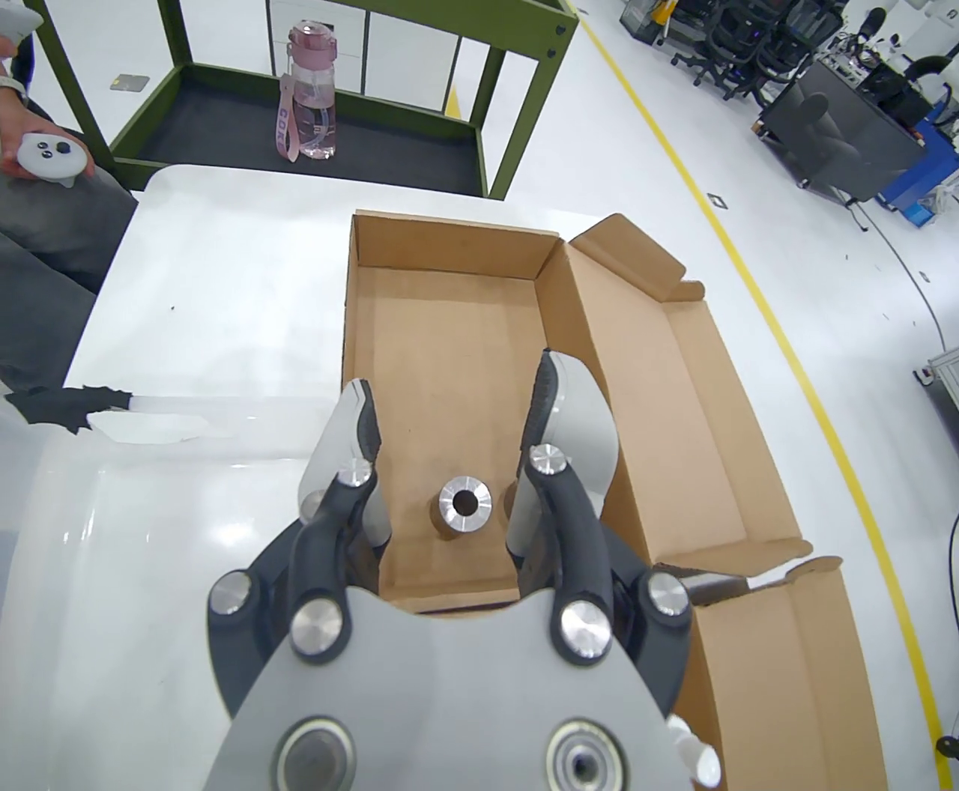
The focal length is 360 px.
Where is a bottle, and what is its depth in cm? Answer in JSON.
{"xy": [311, 48], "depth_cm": 55.8}
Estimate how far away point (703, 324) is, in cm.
46.8
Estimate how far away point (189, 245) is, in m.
0.35
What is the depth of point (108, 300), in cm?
31.0
